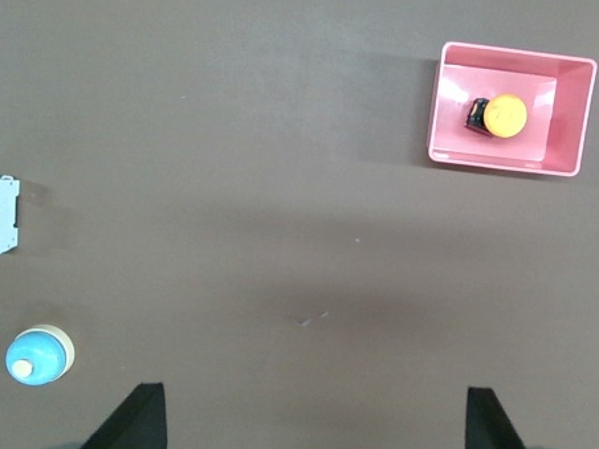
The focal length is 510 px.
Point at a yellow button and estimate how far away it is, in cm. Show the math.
Location: (505, 113)
Opposite edges: (505, 94), (505, 137)
Size in the image = 137 − 94 = 43 px
True size ≈ 3.8 cm
Distance = focal length × true size ÷ size in the image = 510 × 3.8 ÷ 43 = 45.1 cm
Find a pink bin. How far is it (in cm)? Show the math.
Location: (553, 85)
Opposite edges: (434, 99), (586, 120)
Size in the image = √((586 − 434)² + (120 − 99)²) = 153 px
True size ≈ 15.0 cm
Distance = focal length × true size ÷ size in the image = 510 × 15.0 ÷ 153 = 50.0 cm
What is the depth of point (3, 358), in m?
0.568
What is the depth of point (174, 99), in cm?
53.2
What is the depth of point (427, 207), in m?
0.554
